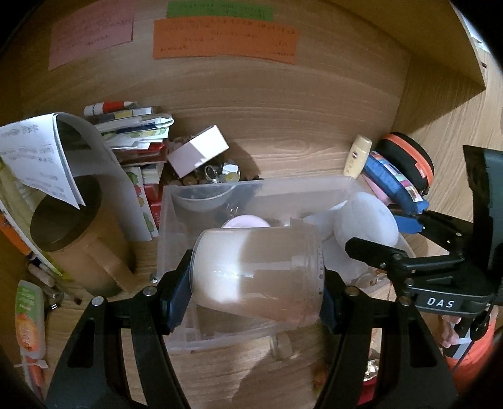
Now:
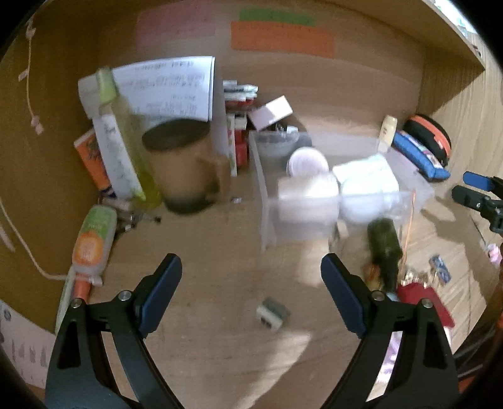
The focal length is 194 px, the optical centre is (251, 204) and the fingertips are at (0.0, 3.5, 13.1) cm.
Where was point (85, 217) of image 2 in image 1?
[16, 294]
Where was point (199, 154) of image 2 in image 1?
[87, 249]
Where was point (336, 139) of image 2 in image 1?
[288, 183]
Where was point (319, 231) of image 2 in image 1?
[258, 326]
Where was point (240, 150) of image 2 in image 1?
[156, 209]
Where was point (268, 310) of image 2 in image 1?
out of view
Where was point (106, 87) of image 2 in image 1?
out of view
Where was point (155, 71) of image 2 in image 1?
[15, 139]
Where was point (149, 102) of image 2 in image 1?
[26, 176]
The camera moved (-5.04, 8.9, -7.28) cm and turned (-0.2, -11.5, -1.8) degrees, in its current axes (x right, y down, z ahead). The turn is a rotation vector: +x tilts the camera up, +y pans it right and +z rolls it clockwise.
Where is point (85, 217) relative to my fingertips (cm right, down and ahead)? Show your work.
Match in image 1: (16, 294)
Lens distortion: too large to triangulate
Depth by eye: about 20.6 cm
Right of the camera: about -24.5 cm
Down from the camera: about 2.0 cm
Offset = (right, down, depth) - fingertips = (-24.5, 2.0, 20.6) - (0.0, 3.5, 13.1) = (-24.5, -1.5, 7.5) cm
If I closed now, would that point be between the fingertips? no
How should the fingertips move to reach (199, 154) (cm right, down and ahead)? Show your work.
Match in image 1: (87, 249)
Lens distortion: too large to triangulate
Depth by eye: about 20.8 cm
Right of the camera: about -6.0 cm
Down from the camera: about -5.6 cm
Offset = (right, down, depth) - fingertips = (-6.0, -5.6, 20.8) - (0.0, 3.5, 13.1) = (-6.0, -9.1, 7.7) cm
If I closed now, would that point be between the fingertips? no
